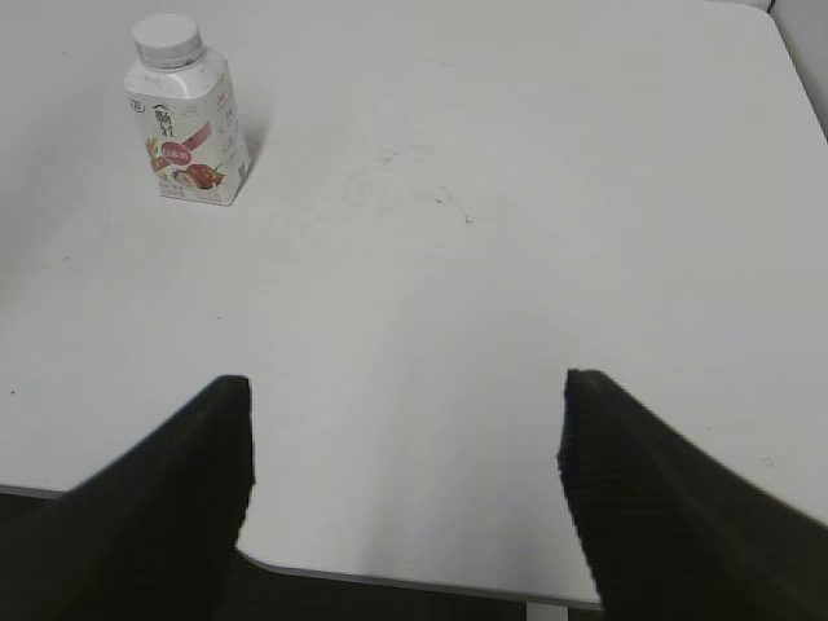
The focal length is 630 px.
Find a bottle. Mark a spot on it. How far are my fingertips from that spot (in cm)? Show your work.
Where the fingertips would meet: pixel (410, 419), depth ≈ 12.1 cm
Bottle: pixel (189, 122), depth ≈ 40.9 cm
Ahead = object depth - fingertip depth = 40.9 - 12.1 = 28.8 cm
Right of the fingertips ≈ -14.4 cm
Down from the fingertips ≈ -13.1 cm
Straight-line distance = sqrt(ahead^2 + right^2 + down^2) = sqrt(28.8^2 + (-14.4)^2 + (-13.1)^2) = 34.8 cm
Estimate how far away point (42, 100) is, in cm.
53.0
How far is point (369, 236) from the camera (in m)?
0.454
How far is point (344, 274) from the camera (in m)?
0.432
